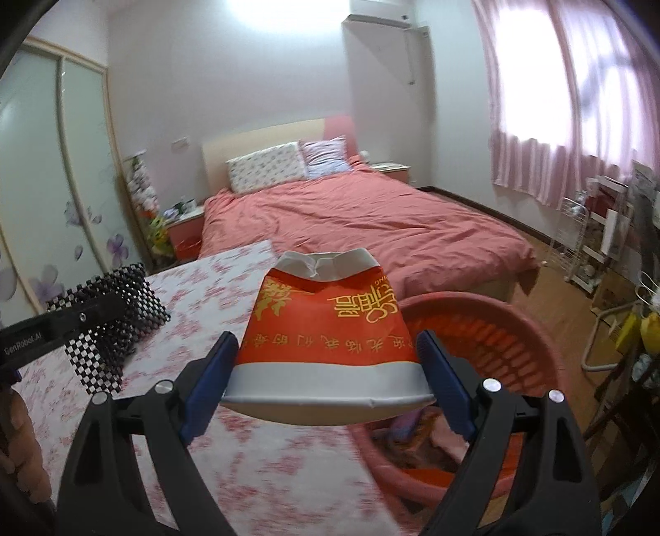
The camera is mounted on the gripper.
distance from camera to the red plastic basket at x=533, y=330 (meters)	0.245
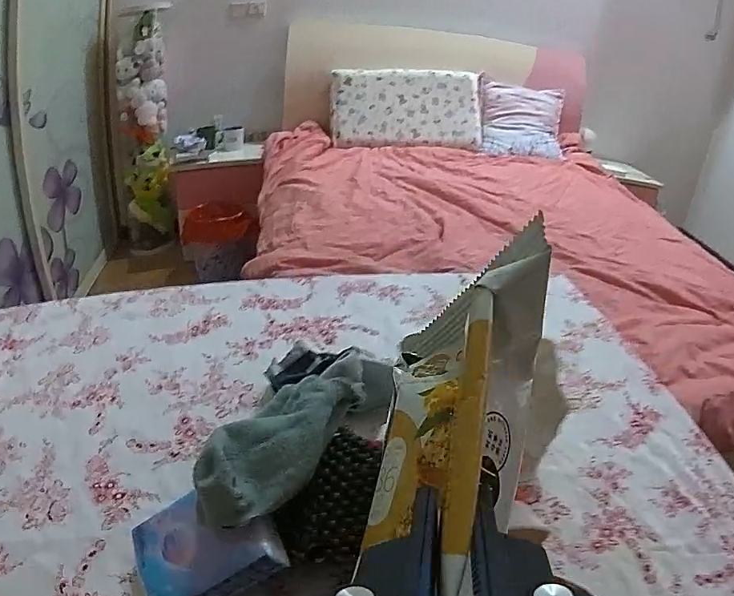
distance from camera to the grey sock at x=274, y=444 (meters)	0.201
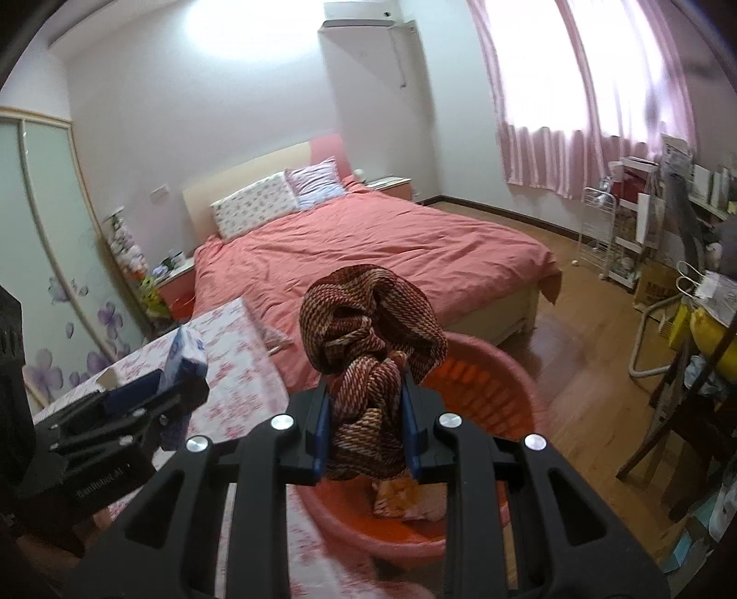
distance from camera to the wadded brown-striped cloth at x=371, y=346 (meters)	0.106
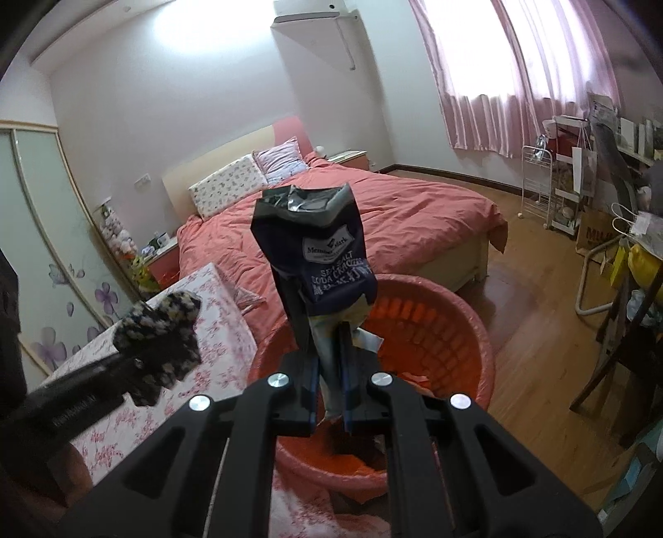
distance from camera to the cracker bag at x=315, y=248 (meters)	0.113
